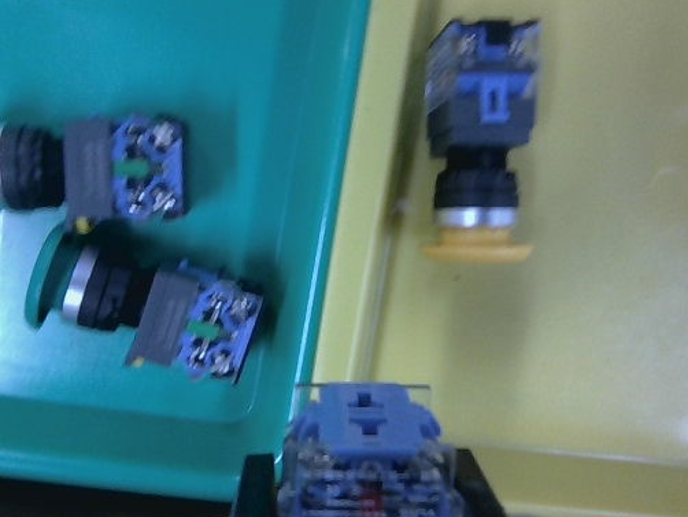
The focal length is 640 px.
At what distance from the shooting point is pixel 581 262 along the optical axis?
0.848 ft

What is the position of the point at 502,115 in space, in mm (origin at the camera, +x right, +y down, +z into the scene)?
(50, -46, 207)

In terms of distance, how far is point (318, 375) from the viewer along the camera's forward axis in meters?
0.227

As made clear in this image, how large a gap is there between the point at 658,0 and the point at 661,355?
0.139 m

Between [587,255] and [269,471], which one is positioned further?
[587,255]

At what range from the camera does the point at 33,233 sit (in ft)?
0.768

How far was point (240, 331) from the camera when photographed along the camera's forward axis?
22.1 cm

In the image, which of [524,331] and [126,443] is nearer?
[126,443]

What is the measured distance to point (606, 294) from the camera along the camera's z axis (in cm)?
26.2

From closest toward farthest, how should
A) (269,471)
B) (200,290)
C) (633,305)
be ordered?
(269,471)
(200,290)
(633,305)

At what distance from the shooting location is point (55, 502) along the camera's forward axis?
0.774 ft

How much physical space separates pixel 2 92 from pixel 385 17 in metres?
0.139

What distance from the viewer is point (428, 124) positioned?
23.7 centimetres

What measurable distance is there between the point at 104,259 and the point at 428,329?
126mm

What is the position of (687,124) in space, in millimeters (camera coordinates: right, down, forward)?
(132, -52, 253)

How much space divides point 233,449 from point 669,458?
0.605 feet

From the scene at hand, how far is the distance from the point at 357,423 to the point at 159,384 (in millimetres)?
136

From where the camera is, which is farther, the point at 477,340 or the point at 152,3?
the point at 477,340

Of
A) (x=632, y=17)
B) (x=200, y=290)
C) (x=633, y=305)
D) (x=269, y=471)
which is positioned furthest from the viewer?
(x=633, y=305)

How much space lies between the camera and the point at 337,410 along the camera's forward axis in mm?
141

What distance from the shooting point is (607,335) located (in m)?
0.265

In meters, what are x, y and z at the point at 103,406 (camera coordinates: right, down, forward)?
(-0.095, 0.059, 0.248)

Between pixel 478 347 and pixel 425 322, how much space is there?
0.024 m
